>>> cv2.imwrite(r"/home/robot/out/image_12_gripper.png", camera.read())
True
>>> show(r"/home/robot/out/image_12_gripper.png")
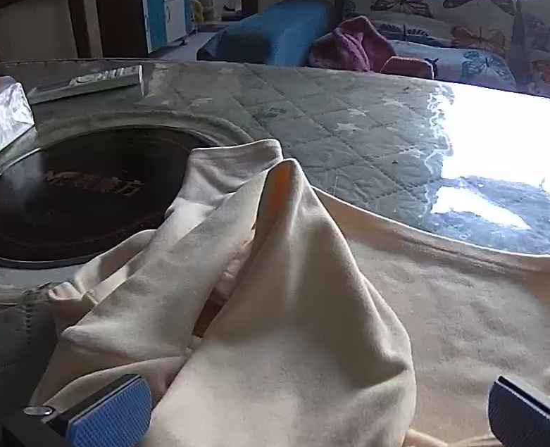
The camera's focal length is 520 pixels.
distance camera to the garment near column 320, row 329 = 23.5 centimeters
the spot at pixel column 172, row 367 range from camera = 20.7 centimeters
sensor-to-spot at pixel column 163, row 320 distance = 23.0 centimeters
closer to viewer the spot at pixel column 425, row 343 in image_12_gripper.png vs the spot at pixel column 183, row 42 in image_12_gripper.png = the spot at pixel column 425, row 343 in image_12_gripper.png
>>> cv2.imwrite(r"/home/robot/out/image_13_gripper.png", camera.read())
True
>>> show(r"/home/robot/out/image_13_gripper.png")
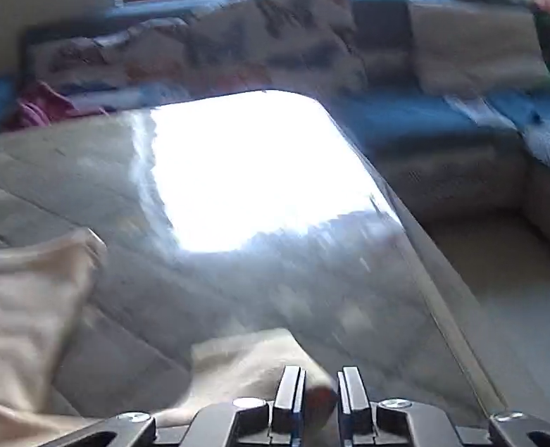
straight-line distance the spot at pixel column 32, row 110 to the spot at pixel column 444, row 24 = 156.1 centimeters
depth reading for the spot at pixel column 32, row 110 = 152.0 centimeters
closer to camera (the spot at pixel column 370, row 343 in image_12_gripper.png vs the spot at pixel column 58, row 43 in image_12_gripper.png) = the spot at pixel column 370, row 343 in image_12_gripper.png
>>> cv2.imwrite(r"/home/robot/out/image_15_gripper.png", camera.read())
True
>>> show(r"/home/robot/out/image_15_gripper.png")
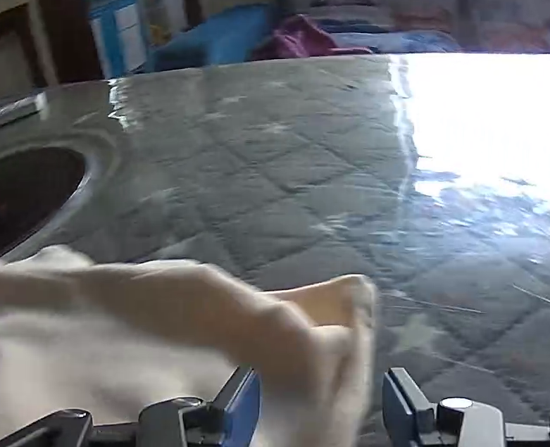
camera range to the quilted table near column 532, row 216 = 26.2 centimeters
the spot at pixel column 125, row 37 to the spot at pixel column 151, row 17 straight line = 71.5 centimeters
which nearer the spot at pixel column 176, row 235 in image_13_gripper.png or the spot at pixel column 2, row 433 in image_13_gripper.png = the spot at pixel column 2, row 433 in image_13_gripper.png
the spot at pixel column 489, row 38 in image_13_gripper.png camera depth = 192.4 centimeters
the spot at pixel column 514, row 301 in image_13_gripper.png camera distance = 131.6 centimeters
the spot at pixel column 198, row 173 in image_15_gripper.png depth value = 37.1 centimeters
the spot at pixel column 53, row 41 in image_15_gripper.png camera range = 231.2 centimeters
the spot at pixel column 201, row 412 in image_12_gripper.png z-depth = 18.0 centimeters
